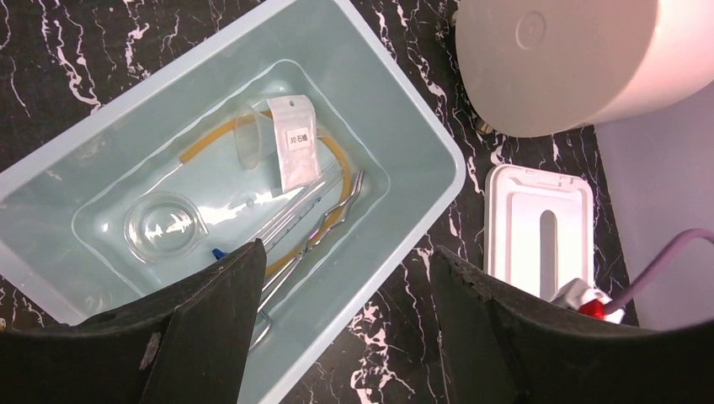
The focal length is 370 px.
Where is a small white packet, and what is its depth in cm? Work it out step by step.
Location: (290, 107)
Opposite edges: (289, 96), (304, 185)
Size in the image = sqrt((304 - 289)^2 + (185 - 96)^2) = 90 px
True size: about 9.3 cm
Distance = focal length * true size / size in the image = 370 * 9.3 / 90 = 38.2 cm
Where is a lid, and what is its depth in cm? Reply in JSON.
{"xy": [539, 201], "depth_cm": 54.0}
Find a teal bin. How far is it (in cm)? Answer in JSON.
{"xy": [301, 48], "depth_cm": 34.5}
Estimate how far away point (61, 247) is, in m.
0.25
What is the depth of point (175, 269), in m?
0.35
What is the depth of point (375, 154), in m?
0.40
